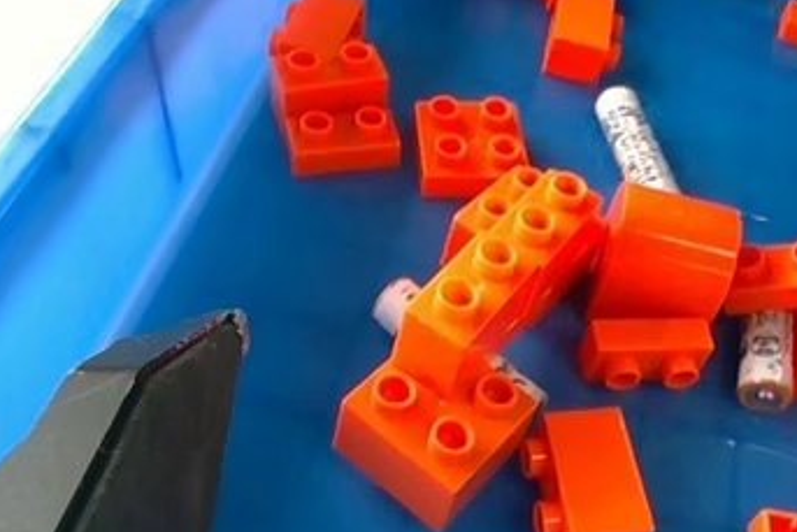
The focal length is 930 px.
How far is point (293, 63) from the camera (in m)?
0.24
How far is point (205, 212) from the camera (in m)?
0.23
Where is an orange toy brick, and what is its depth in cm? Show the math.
Location: (593, 509)
Edge pixels: (542, 494), (640, 475)
Size in the image = √((640 - 542)² + (494 - 475)²) = 100 px
Real size ≈ 2.1 cm
Depth = focal length · real size / size in the image = 930 · 2.1 / 100 = 19.5 cm
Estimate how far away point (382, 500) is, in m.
0.20
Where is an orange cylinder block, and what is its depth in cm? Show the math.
Location: (623, 351)
Edge pixels: (582, 354), (709, 354)
Size in the image = 709 - 582 = 127 px
Real size ≈ 3.0 cm
Depth = focal length · real size / size in the image = 930 · 3.0 / 127 = 22.0 cm
